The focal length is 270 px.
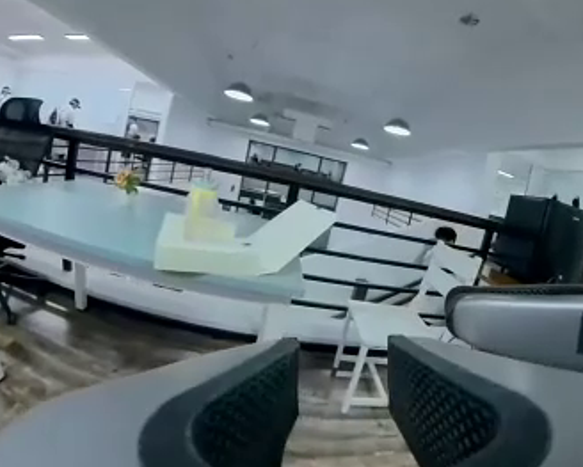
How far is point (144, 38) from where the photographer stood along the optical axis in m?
3.213

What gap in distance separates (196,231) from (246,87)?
4.417m

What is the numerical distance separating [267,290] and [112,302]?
4.643 ft

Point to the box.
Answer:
(228, 249)

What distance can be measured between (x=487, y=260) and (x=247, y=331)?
1687 mm

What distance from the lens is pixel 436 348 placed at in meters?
0.093

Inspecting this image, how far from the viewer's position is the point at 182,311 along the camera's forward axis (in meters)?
1.654

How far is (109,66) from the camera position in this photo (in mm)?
4723

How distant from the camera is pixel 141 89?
531.2 centimetres

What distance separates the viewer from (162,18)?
314.3 cm

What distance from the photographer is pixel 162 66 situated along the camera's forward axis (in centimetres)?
401.9

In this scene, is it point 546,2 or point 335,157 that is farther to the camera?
point 335,157

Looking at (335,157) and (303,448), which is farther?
(335,157)

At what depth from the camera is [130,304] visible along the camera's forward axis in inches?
62.28

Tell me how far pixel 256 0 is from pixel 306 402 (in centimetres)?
474.0

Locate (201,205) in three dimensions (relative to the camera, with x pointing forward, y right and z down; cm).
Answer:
(99.0, -33.3, -10.1)

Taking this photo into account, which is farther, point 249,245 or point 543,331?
point 249,245

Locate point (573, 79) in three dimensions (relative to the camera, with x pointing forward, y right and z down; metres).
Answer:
(1.852, 3.410, -1.887)
